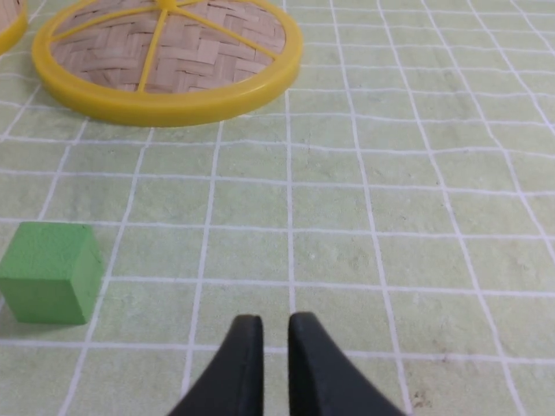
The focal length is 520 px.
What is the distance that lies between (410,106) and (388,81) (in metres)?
0.037

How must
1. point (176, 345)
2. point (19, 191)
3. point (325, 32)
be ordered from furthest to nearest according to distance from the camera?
point (325, 32), point (19, 191), point (176, 345)

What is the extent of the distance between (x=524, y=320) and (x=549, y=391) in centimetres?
3.8

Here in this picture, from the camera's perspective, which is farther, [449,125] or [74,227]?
[449,125]

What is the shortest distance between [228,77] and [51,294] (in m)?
0.218

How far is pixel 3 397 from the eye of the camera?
0.220 metres

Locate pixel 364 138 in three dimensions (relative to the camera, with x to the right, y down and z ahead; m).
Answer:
(0.061, -0.049, 0.376)

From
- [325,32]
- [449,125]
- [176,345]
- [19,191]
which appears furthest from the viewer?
[325,32]

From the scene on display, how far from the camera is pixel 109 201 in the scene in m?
0.314

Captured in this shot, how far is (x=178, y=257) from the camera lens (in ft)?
0.934

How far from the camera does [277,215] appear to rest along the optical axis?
1.027ft

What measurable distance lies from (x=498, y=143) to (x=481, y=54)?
0.139 metres

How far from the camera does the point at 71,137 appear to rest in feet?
1.174

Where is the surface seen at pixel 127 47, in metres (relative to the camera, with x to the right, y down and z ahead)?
(-0.115, -0.123, 0.399)

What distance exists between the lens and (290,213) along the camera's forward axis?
0.315 metres

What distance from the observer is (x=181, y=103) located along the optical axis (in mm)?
368

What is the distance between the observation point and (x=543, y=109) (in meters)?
0.417

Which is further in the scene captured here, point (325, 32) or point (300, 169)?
point (325, 32)

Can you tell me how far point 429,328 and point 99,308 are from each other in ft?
0.537

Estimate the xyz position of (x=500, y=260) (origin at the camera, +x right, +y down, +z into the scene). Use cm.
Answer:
(12.3, 2.9, 29.7)

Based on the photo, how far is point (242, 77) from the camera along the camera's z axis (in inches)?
15.49

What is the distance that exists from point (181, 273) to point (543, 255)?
0.662 feet
